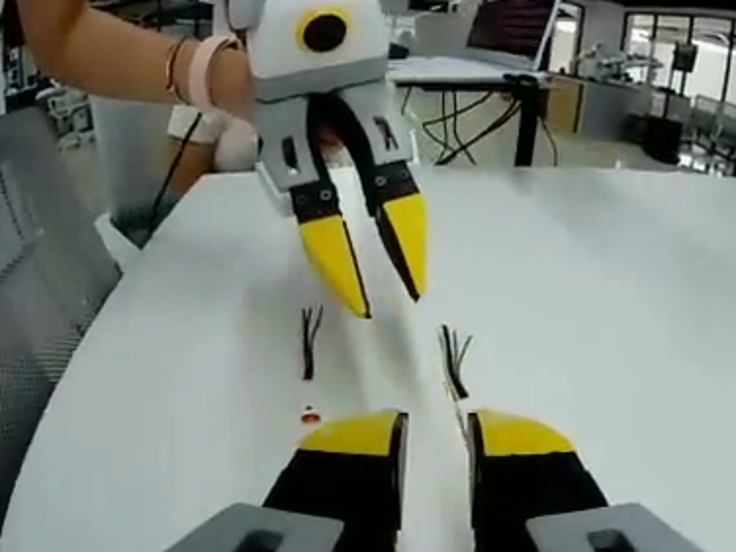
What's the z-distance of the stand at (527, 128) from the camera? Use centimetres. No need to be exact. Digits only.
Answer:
70
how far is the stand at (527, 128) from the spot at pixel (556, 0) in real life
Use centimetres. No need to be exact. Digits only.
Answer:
29
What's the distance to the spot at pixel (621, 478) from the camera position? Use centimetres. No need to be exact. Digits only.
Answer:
16
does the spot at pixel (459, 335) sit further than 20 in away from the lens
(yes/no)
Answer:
no
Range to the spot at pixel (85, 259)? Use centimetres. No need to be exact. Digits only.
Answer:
30
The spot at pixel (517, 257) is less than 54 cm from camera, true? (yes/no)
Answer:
yes
